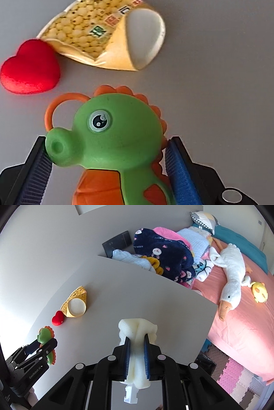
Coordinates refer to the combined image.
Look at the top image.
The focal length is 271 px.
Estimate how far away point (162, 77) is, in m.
0.220
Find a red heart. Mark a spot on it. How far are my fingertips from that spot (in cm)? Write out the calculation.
Where the fingertips would meet: pixel (109, 153), depth ≈ 13.1 cm
Red heart: pixel (30, 68), depth ≈ 19.4 cm
Ahead = object depth - fingertip depth = 19.4 - 13.1 = 6.3 cm
Right of the fingertips ≈ -5.9 cm
Down from the fingertips ≈ -4.6 cm
Total distance = √(ahead² + right² + down²) = √(6.3² + (-5.9)² + (-4.6)²) = 9.8 cm
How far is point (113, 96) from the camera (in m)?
0.110
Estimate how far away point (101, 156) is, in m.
0.098
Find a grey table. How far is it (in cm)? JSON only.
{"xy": [218, 68], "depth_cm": 22.7}
